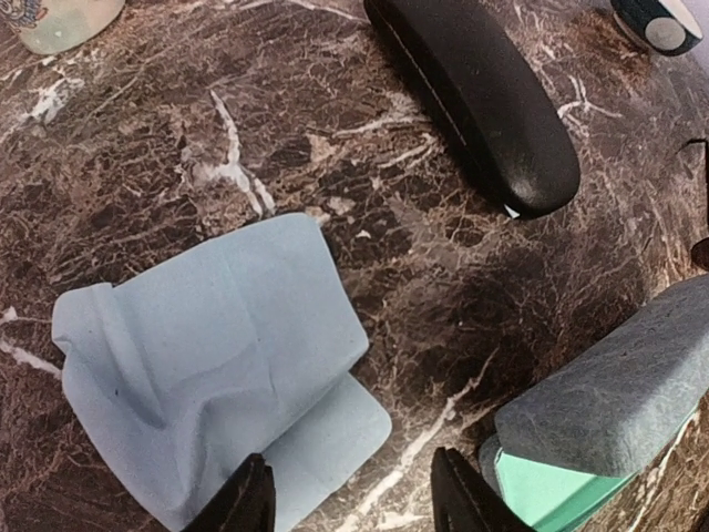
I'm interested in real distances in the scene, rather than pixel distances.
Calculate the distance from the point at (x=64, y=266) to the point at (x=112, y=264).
0.024 m.
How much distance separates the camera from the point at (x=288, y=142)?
0.163 m.
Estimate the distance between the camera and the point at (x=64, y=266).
0.132 m.
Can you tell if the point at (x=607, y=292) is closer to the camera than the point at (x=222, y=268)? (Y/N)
N.
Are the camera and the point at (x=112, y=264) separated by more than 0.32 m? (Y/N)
N.
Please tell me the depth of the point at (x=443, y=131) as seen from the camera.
0.180 m.
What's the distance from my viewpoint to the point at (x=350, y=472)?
0.135 m.
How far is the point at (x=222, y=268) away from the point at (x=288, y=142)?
0.064 m.
